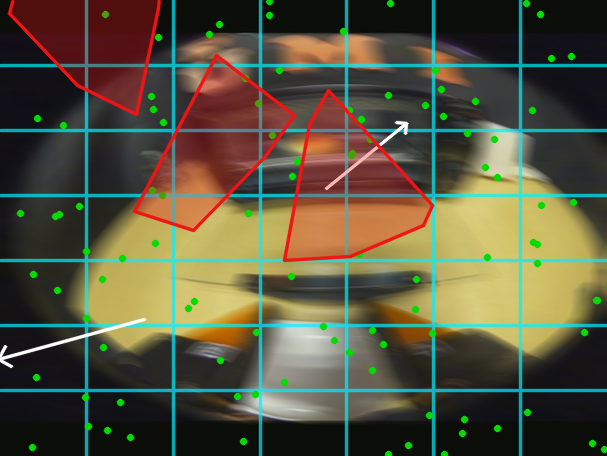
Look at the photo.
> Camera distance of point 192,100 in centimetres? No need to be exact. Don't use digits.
sixty centimetres
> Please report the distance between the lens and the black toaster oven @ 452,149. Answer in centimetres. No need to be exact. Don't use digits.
seventeen centimetres
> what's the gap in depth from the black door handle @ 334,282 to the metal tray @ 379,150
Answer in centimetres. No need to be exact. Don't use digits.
ten centimetres
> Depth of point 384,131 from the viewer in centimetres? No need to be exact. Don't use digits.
thirty-five centimetres
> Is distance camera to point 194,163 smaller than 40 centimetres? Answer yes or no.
no
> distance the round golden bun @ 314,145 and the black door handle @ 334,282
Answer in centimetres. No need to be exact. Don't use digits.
twenty centimetres
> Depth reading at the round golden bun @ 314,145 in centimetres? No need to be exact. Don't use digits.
twenty-five centimetres
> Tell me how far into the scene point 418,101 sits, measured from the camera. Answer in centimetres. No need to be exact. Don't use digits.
seventeen centimetres
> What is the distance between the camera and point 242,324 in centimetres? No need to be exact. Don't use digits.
eleven centimetres
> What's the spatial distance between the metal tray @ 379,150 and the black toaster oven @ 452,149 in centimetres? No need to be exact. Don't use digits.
ten centimetres
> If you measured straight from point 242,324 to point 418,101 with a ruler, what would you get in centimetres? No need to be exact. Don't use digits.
thirty centimetres
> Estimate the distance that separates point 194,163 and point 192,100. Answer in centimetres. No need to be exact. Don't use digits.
thirty-four centimetres
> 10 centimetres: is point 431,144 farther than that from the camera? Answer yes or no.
yes
